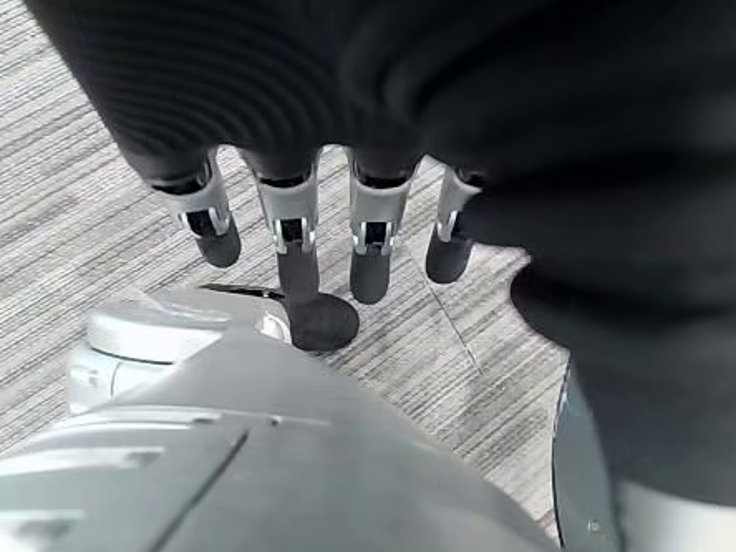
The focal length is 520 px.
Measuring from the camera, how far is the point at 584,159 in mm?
61

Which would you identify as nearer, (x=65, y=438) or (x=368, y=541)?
(x=368, y=541)

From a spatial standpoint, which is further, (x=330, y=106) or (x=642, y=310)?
(x=330, y=106)

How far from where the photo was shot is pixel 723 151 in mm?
52

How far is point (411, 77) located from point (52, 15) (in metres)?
0.05

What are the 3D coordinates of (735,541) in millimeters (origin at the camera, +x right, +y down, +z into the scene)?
(49, 36, 68)

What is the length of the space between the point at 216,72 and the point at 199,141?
0.02 m

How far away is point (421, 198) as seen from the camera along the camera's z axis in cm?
62.9

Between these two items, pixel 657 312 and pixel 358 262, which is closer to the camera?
pixel 657 312

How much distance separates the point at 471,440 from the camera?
2.064ft

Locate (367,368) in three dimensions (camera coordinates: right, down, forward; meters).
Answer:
(-0.001, 0.110, 0.601)

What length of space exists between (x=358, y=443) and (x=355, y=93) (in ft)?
0.30

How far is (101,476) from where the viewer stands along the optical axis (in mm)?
119

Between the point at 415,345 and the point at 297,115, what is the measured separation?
0.55 metres

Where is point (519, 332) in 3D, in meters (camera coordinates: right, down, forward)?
(0.187, 0.072, 0.650)

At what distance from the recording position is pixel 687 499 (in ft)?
0.23

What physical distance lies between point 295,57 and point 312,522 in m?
0.09

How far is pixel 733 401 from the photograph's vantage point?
0.06 meters

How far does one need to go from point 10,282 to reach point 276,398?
17.93 inches

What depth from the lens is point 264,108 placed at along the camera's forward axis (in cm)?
8.5

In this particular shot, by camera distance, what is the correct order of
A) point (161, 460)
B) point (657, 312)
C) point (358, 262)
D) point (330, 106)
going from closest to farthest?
1. point (657, 312)
2. point (330, 106)
3. point (161, 460)
4. point (358, 262)

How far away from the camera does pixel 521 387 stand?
0.65 metres

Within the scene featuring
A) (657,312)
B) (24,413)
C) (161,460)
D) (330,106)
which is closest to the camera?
(657,312)
